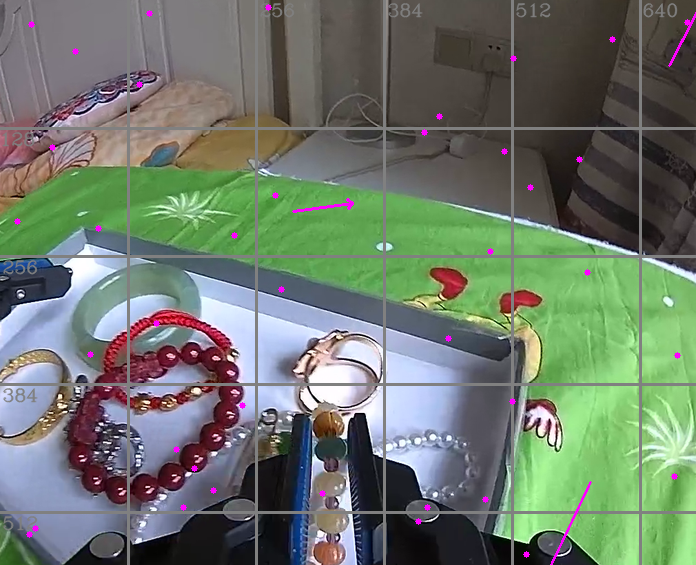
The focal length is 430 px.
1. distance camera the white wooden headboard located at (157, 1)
87.0 cm
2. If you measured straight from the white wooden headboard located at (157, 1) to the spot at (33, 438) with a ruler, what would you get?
115.3 cm
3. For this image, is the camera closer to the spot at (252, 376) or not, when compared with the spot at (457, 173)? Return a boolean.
true
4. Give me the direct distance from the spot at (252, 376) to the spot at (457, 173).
64.0 cm
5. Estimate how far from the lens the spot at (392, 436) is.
17.1 cm
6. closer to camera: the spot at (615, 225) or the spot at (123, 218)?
the spot at (123, 218)
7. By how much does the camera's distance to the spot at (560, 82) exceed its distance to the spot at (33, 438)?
61.8 cm
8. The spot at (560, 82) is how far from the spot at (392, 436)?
90.6 cm
